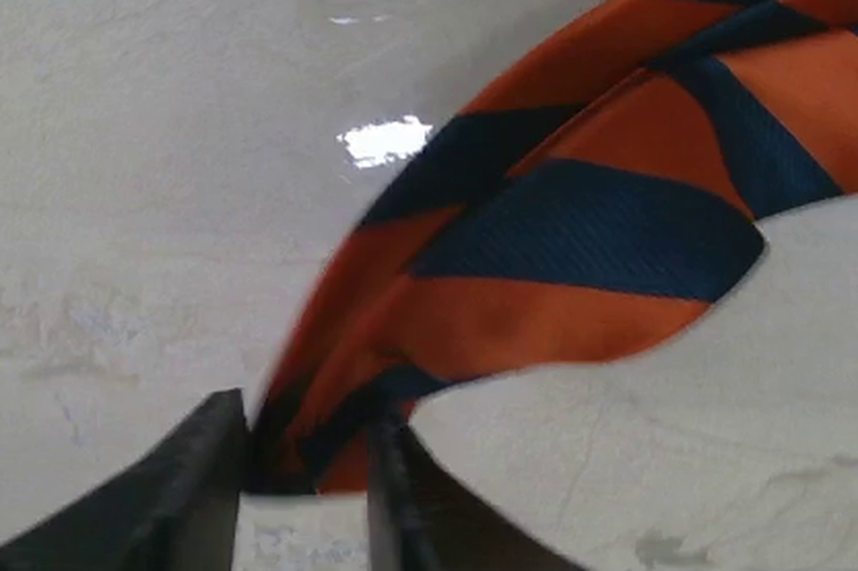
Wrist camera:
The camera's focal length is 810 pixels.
In which direction and by how much should the end effector translate sideways to align with the orange-and-dark-blue diagonally striped fabric necktie at (803, 62)?
Options: 100 mm left | 100 mm right
-> 100 mm right
Teleop check — nudging the hand 100 mm forward, would it still be short of the orange-and-dark-blue diagonally striped fabric necktie at (803, 62)?
Options: No | Yes
-> No
